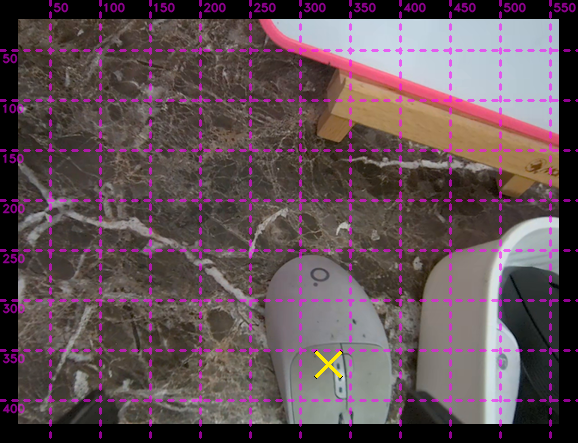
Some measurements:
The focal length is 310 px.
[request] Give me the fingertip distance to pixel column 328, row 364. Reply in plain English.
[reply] approx 72mm
